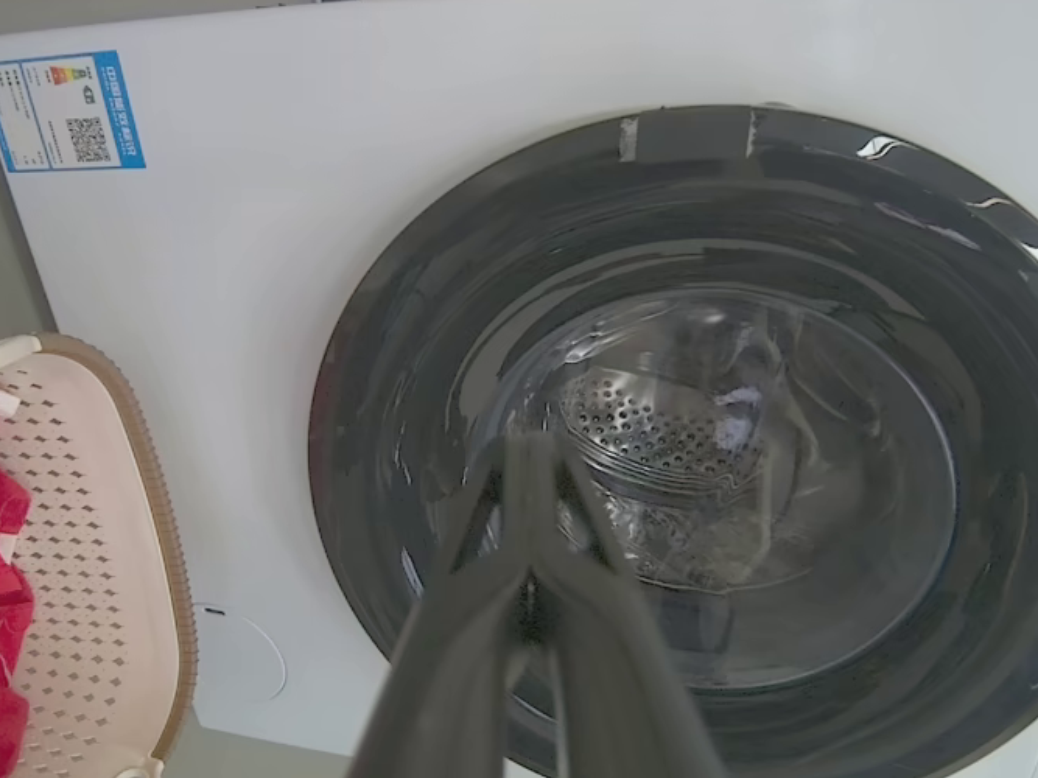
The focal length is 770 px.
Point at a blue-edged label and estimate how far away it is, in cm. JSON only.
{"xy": [59, 101], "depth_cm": 43.4}
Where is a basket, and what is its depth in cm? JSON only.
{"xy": [114, 732], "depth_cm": 47.0}
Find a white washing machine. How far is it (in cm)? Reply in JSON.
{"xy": [945, 257], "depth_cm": 38.6}
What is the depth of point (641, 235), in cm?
42.0
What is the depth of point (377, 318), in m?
0.433
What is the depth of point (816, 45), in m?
0.371
